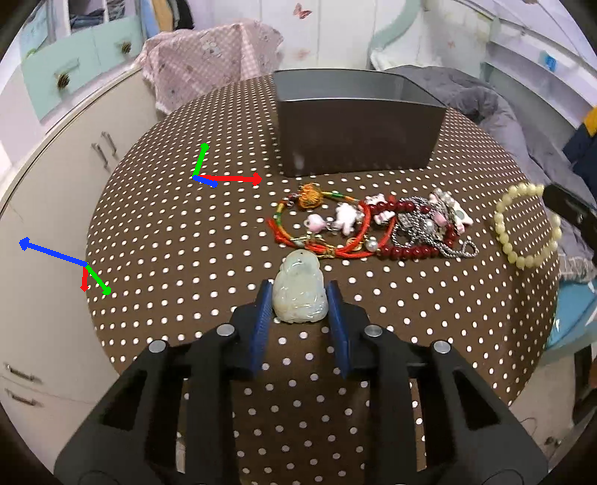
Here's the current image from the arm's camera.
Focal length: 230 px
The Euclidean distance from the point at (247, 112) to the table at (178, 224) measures 18.8 cm.
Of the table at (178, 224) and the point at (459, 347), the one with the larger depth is the table at (178, 224).
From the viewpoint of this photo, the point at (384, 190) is 17.7 cm away.
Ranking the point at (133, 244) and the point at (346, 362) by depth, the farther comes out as the point at (133, 244).
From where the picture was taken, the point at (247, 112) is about 27.0 cm away.
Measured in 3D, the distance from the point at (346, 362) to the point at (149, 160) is 27.2 cm.
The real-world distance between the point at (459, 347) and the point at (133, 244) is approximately 23.9 cm.
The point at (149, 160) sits 21.7 cm from the camera.
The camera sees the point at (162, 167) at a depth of 20.6 cm.
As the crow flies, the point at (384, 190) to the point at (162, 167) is 21.8 cm.
